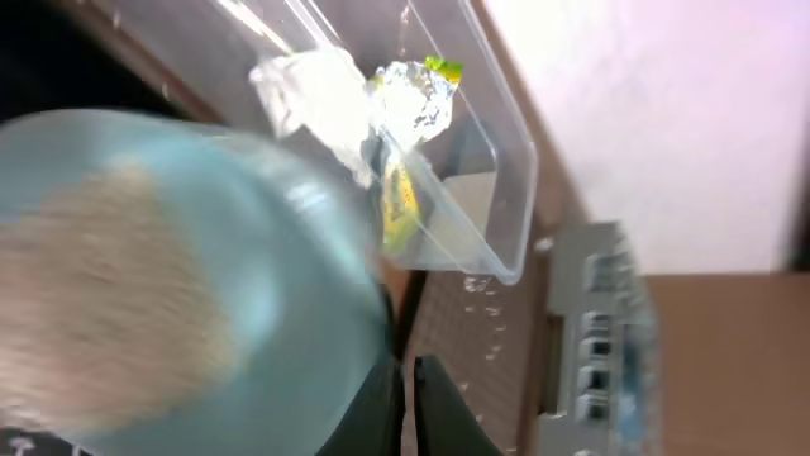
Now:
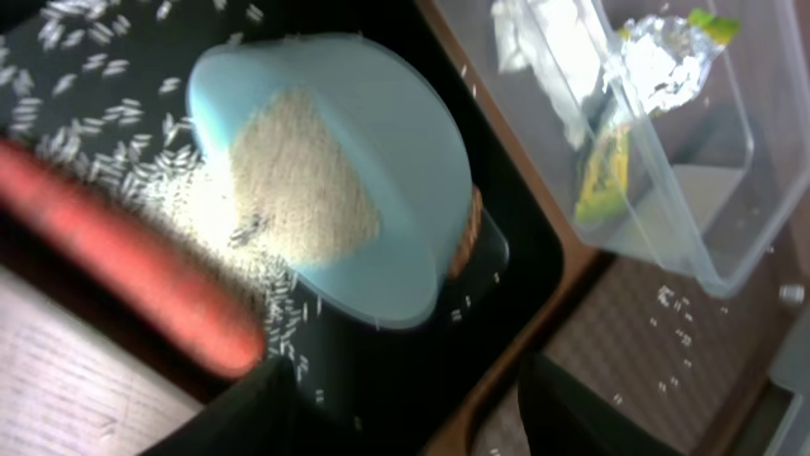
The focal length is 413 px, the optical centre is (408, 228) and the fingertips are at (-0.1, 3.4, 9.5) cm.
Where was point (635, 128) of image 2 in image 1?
[409, 161]
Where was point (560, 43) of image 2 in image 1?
[325, 98]
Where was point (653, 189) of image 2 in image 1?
[437, 208]
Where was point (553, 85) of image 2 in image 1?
[331, 138]
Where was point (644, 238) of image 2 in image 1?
[444, 251]
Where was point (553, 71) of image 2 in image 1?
[326, 125]
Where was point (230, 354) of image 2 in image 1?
out of view
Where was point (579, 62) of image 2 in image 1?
[346, 111]
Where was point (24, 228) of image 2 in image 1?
out of view
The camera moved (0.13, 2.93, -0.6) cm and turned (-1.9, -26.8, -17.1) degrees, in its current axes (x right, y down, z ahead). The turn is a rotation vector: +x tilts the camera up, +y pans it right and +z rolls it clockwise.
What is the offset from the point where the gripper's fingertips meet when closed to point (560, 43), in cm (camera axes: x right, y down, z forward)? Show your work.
Same point in image 1: (325, 98)
Lens distortion: small
Corrected for the turn = (325, 98) rotated by (1.9, 26.8, 17.1) degrees = (567, 88)
Shift in y = 88 - 43 = 45 px
Pixels from centre = 88 - 228 = -140 px
Depth = (focal length × move down - pixels from centre × move ahead) / shift = (413 × 2.93 - (-140) × (-0.6)) / 45 = (1210.09 - 84) / 45 = 1126.09 / 45 = 25.0 cm
Right of the camera = (x - centre x) × depth / focal length = (560 - 408) × 25.0 / 413 = 9.2 cm
Down from the camera = (y - centre y) × depth / focal length = (43 - 228) × 25.0 / 413 = -11.2 cm
From the fingertips = (right, down, depth) - fingertips = (9.2, -11.2, 25.0) - (-0.1, 3.4, 9.5) = (9.3, -14.6, 15.5) cm
If I closed now, would that point be between the fingertips? no
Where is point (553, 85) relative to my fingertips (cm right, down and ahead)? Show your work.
Same point in image 1: (331, 138)
Lens distortion: small
Corrected for the turn = (331, 138) rotated by (1.9, 26.8, 17.1) degrees = (560, 130)
Shift in y = 130 - 85 = 45 px
Pixels from centre = 130 - 228 = -98 px
Depth = (focal length × move down - pixels from centre × move ahead) / shift = (413 × 2.93 - (-98) × (-0.6)) / 45 = (1210.09 - 58.8) / 45 = 1151.29 / 45 = 25.6 cm
Right of the camera = (x - centre x) × depth / focal length = (553 - 408) × 25.6 / 413 = 9.0 cm
Down from the camera = (y - centre y) × depth / focal length = (85 - 228) × 25.6 / 413 = -8.9 cm
From the fingertips = (right, down, depth) - fingertips = (9.0, -8.9, 25.6) - (-0.1, 3.4, 9.5) = (9.1, -12.3, 16.1) cm
If I closed now, would that point be between the fingertips? no
